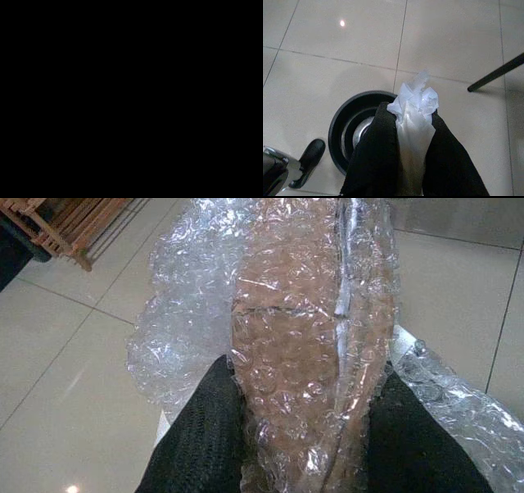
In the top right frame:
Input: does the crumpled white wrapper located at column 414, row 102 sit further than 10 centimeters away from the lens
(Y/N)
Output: N
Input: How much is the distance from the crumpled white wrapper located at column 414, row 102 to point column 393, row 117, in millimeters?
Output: 12 millimeters
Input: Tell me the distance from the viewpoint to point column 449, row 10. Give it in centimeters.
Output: 83.8 centimeters
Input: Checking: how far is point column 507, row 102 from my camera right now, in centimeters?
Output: 73.1 centimeters
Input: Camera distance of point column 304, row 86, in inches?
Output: 25.8 inches
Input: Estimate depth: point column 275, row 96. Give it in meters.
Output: 0.634 meters
